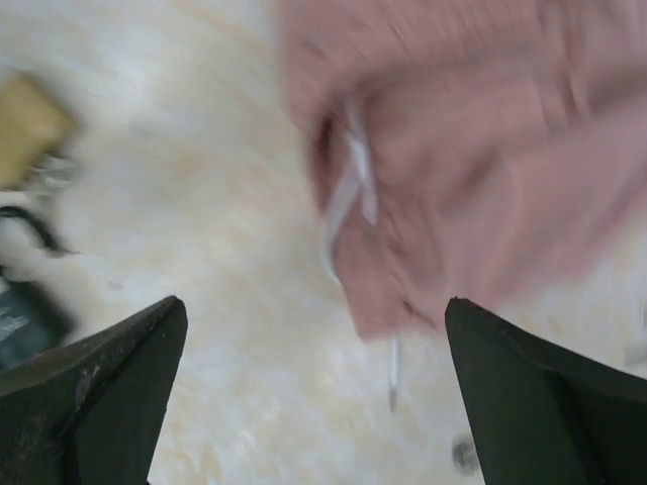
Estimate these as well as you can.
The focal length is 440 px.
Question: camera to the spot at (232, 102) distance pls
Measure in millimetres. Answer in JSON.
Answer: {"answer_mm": 305}

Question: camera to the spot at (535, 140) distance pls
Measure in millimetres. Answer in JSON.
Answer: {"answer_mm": 276}

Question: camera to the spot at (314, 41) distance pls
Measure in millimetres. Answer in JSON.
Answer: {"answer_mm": 272}

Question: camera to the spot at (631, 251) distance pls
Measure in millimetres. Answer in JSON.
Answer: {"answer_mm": 315}

